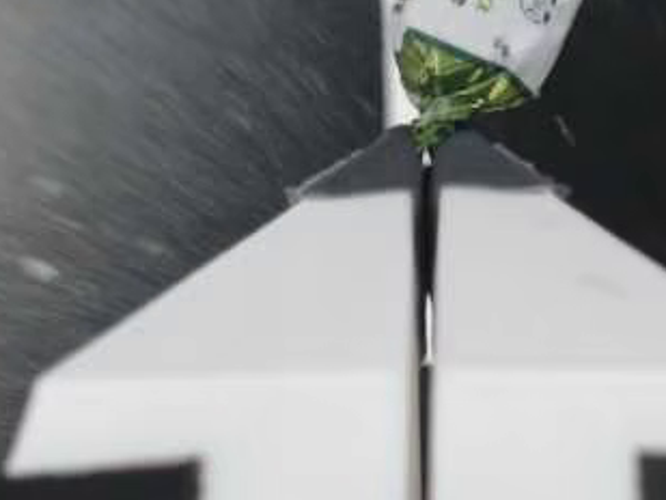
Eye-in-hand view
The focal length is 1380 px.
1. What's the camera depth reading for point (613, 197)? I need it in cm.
22 cm
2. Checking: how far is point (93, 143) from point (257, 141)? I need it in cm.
3 cm
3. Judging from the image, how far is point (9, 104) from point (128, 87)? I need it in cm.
2 cm
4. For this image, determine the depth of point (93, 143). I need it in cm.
23 cm
